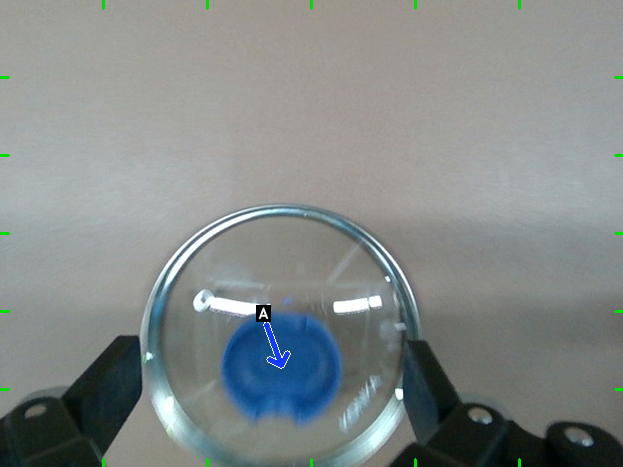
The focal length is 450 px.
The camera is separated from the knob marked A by 0.23 m.
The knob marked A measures 0.06 m across.
